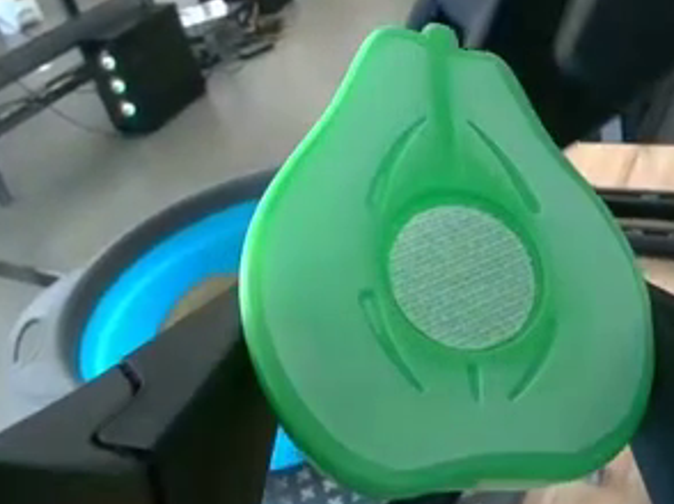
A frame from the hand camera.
Teleop here, how wide is the green half fruit so I can set the jaws?
46 mm
